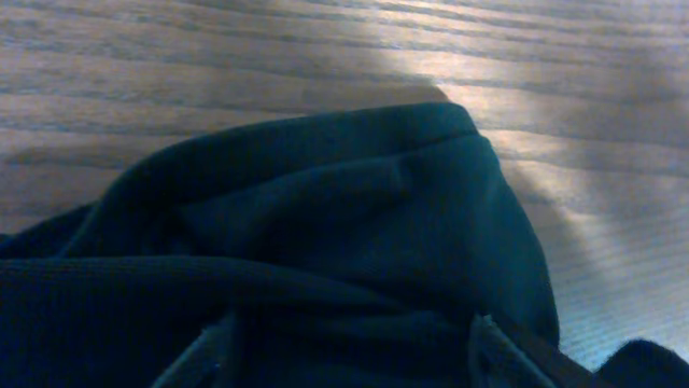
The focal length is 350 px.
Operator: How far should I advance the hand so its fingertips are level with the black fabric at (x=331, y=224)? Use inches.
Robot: 1.0 in
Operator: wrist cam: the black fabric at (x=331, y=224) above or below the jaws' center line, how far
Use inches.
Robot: up 0.5 in
